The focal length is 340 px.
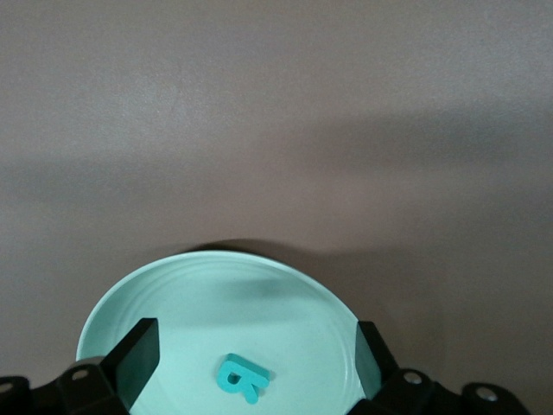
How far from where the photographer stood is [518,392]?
0.229 m

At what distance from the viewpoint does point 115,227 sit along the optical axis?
220mm

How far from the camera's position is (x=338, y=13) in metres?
0.179

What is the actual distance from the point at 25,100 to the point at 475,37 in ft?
0.861

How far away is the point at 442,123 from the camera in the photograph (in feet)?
0.621

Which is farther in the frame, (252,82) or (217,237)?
(217,237)

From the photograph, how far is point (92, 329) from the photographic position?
0.211 metres

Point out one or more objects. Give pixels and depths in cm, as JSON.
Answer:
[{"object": "mint green plate", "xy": [199, 298], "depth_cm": 22.3}, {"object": "teal letter", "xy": [241, 378], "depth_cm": 22.6}]

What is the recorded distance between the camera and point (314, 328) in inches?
8.71

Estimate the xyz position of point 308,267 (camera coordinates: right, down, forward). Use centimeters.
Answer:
(1.9, 3.6, 21.7)

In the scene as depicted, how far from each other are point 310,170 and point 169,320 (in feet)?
0.458

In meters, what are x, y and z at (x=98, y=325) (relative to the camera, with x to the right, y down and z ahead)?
(-0.116, 0.073, 0.213)

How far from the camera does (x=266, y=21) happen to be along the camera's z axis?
7.17 inches

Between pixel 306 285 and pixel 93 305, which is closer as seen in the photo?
pixel 306 285

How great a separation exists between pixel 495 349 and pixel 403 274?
84 mm

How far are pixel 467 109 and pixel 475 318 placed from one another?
133 mm

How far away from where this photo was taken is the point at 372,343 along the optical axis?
0.420 ft

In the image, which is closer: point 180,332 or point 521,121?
point 521,121
